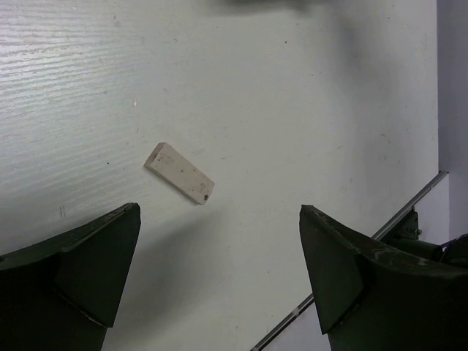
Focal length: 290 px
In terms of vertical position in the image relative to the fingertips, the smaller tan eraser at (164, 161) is further up.
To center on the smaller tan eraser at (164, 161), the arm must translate left.
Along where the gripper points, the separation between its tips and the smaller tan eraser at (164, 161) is 5.3cm.
